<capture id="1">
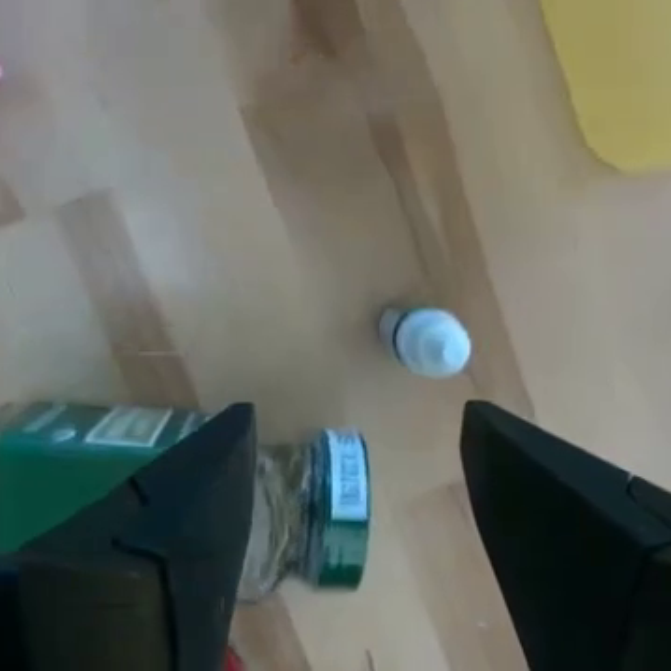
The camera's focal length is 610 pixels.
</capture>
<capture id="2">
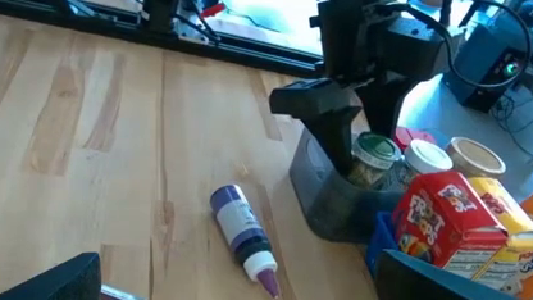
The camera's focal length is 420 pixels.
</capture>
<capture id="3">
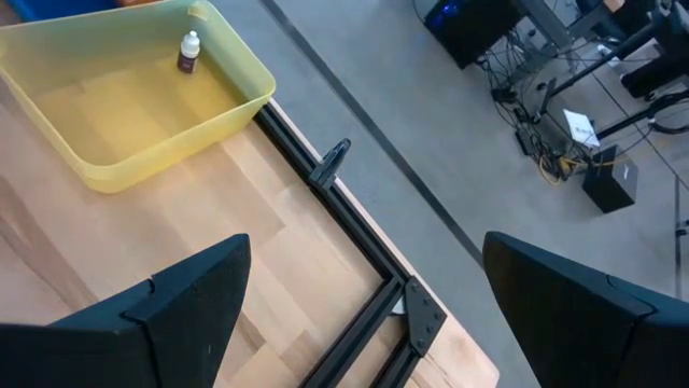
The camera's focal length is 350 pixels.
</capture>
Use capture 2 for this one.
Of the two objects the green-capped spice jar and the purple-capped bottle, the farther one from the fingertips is the green-capped spice jar.
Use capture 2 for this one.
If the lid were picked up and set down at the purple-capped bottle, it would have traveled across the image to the left.
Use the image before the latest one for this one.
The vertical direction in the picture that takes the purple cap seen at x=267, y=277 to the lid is up.
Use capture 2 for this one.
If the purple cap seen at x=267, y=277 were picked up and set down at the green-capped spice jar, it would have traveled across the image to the right.
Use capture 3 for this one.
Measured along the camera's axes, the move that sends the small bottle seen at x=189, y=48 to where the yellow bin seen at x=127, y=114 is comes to 4.9 centimeters to the left, 7.2 centimeters down and 2.3 centimeters back.
